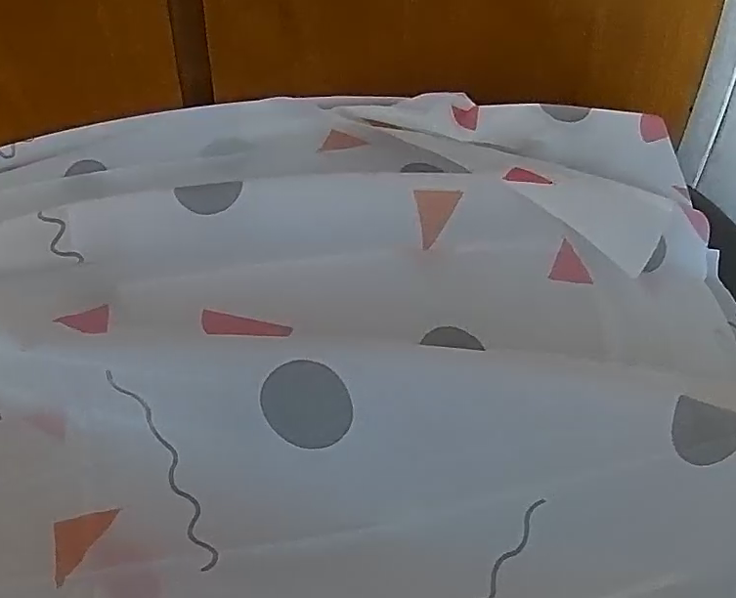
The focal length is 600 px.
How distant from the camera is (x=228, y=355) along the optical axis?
198 millimetres

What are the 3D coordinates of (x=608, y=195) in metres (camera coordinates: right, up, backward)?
(0.129, 0.061, -0.304)

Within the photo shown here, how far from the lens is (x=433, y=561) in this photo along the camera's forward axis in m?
0.181

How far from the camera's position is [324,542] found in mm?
183

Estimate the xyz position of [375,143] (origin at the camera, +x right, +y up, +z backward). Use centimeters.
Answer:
(0.7, 9.2, -34.6)

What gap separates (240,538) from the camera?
0.597 feet

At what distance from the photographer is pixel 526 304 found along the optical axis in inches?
10.79

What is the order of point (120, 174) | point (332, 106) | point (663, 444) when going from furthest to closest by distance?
point (332, 106)
point (120, 174)
point (663, 444)

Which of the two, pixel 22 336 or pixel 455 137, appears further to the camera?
pixel 455 137

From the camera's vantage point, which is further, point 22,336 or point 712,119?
point 712,119

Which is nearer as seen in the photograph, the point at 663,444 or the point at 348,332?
the point at 663,444

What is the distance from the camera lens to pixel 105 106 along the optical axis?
13.43 inches

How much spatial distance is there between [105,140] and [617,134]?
11.44 inches

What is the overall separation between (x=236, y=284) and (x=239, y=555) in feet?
0.406

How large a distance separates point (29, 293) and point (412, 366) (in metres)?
0.172

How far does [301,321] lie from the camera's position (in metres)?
0.253

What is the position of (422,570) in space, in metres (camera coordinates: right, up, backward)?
(0.020, -0.085, -0.179)

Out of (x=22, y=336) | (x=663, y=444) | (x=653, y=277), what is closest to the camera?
(x=663, y=444)

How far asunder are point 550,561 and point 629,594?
0.110 feet

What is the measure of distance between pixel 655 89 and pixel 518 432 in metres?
0.370

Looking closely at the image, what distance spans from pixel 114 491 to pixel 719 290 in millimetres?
337

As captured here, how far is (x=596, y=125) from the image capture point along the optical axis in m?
0.303

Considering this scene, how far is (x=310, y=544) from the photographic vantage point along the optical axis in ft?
0.598
